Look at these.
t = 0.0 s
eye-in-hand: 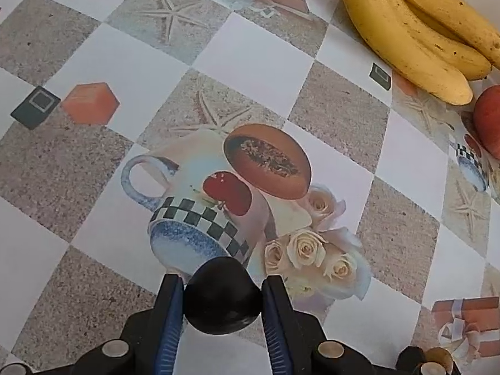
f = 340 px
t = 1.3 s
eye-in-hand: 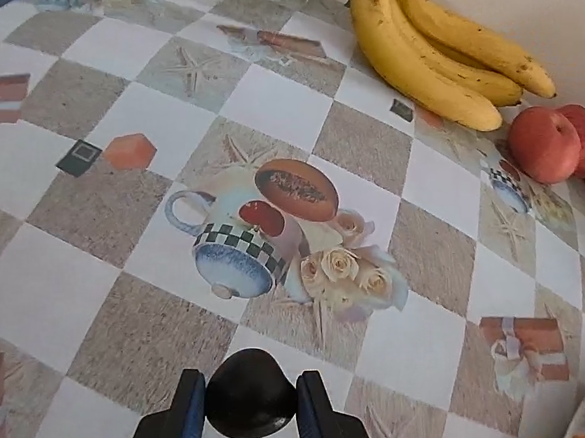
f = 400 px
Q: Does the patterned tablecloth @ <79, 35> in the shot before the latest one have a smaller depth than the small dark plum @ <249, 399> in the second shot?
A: No
